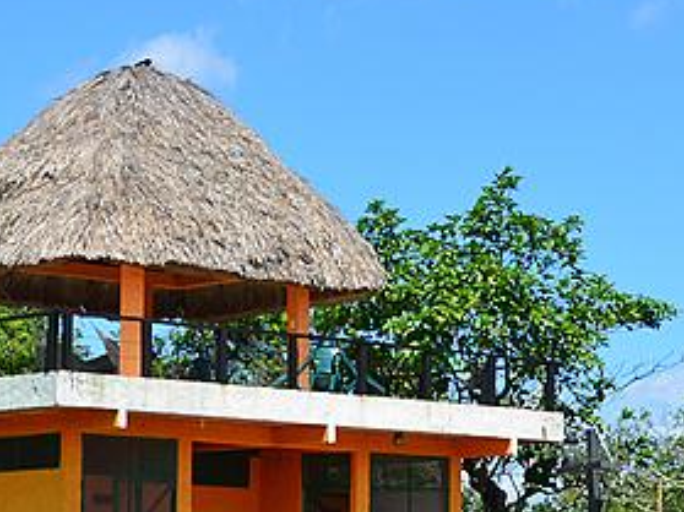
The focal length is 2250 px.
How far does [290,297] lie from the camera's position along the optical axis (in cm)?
3004

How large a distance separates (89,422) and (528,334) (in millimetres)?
8784

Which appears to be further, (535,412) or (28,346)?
(28,346)

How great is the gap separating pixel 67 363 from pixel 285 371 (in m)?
4.78

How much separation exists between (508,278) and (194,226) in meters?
6.43

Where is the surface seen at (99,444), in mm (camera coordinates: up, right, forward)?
(-2292, -2947, 27354)

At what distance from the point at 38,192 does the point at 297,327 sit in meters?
4.05

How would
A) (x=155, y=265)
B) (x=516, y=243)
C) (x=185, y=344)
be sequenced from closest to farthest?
(x=155, y=265) < (x=516, y=243) < (x=185, y=344)

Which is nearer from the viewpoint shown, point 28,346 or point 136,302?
point 136,302

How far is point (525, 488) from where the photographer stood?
34.1m

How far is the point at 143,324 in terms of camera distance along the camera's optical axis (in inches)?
1085

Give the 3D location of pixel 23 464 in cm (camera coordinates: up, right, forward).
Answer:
(-256, -392, 2774)

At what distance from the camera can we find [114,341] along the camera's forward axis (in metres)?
29.2

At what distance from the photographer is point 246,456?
3102 centimetres

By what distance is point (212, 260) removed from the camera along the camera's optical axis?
2816 centimetres

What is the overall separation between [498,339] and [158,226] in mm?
7192

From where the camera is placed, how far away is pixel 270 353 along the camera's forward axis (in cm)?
3278

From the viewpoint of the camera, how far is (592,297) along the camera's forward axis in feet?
111

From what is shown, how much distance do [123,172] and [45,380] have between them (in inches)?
137

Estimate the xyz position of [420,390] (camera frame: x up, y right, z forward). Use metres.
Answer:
(-1.84, 1.07, 30.78)

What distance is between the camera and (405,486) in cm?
3069

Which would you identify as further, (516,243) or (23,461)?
(516,243)

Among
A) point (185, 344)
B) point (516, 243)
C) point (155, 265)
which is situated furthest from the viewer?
point (185, 344)
